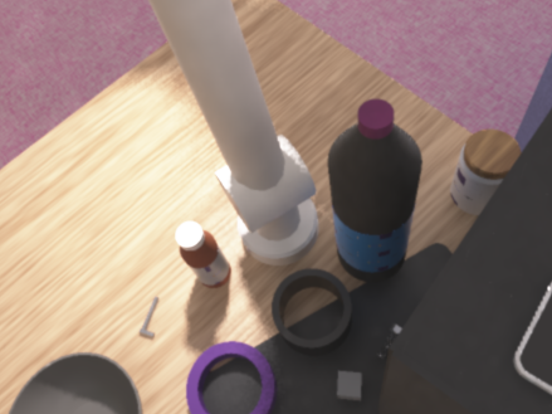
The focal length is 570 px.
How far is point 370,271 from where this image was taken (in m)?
0.689

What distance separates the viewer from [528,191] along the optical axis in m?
0.393

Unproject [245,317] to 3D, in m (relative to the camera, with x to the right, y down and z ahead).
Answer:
(-0.038, 0.140, 0.732)

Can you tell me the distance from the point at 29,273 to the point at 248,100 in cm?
46.7

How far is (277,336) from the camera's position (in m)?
0.714

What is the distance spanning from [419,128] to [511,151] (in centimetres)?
17.7

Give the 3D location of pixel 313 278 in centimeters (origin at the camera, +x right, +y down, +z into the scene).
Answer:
(4.6, 8.7, 70.2)

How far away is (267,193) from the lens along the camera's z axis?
618 mm

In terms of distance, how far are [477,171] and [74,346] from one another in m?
0.546

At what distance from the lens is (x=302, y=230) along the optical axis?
0.734m

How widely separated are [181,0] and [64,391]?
0.513m

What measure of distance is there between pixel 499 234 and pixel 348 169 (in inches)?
6.37

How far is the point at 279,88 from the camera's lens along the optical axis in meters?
0.879

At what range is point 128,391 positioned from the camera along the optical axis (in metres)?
0.690

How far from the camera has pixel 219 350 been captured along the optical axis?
69.2 cm

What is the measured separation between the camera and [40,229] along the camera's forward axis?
0.828 meters

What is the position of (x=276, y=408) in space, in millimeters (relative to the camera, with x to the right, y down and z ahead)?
(0, 233, 680)
